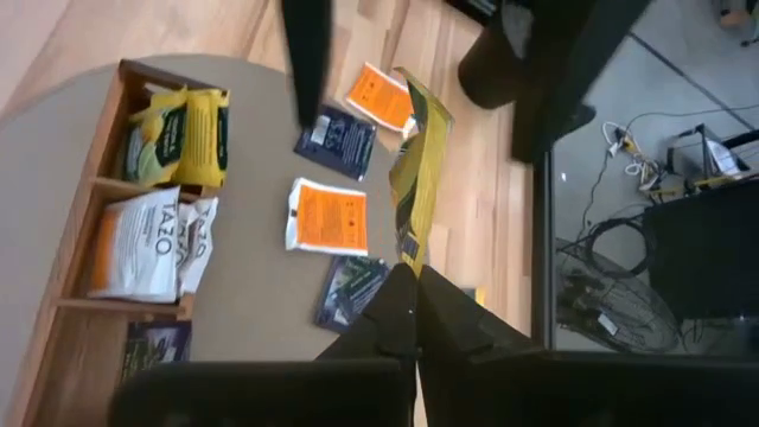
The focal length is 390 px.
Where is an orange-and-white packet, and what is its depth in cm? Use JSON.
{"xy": [325, 229], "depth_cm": 35.6}
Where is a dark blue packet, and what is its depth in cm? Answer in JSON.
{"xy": [336, 144], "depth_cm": 38.4}
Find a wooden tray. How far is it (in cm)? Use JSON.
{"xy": [69, 374], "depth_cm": 24.3}
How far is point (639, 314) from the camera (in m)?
1.159
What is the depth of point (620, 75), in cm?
253.2
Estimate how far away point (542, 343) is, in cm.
44.1
